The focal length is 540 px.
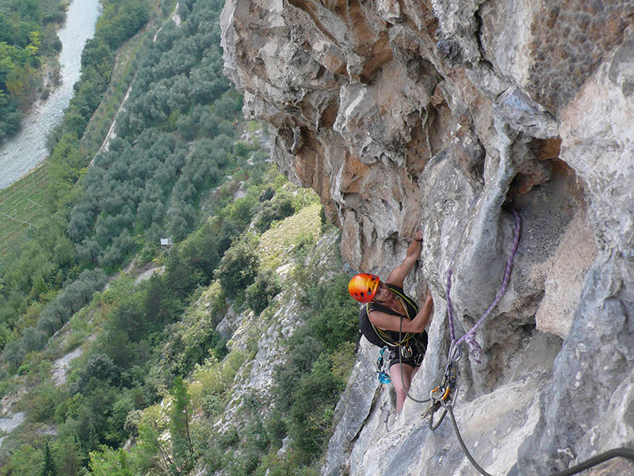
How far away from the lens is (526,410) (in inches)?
181

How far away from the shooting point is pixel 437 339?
6.46 metres

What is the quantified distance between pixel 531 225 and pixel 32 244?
55.7m

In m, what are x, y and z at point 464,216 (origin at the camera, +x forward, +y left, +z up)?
(5.94, -1.63, 0.24)

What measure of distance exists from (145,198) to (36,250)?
12.8 m

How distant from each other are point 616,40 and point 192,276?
1386 inches

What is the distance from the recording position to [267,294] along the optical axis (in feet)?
87.9

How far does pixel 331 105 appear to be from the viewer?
33.8 ft

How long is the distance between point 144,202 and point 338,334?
33447 mm

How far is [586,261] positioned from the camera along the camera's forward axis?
4367 mm

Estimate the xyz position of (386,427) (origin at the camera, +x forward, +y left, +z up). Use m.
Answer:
(8.36, -1.08, -2.93)

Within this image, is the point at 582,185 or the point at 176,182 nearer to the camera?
the point at 582,185

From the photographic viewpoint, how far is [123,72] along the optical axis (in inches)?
2817

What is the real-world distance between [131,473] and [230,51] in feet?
63.0

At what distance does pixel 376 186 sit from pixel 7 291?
50.8m

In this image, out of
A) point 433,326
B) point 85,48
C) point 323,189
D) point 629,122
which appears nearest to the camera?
point 629,122

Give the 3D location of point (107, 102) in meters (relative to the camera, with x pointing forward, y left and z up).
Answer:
(68.44, 26.63, 17.17)

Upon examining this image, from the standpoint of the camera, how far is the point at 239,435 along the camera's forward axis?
20281mm

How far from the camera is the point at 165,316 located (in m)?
36.0

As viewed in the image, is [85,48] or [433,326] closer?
[433,326]

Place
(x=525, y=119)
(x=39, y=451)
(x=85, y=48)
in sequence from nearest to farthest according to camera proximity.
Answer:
1. (x=525, y=119)
2. (x=39, y=451)
3. (x=85, y=48)

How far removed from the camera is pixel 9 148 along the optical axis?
72.8m

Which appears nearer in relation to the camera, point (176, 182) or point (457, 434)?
point (457, 434)
